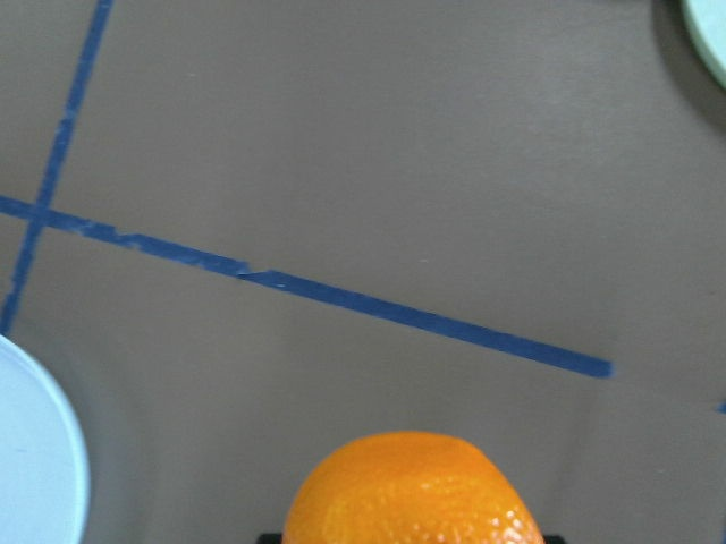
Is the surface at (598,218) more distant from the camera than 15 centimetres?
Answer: yes
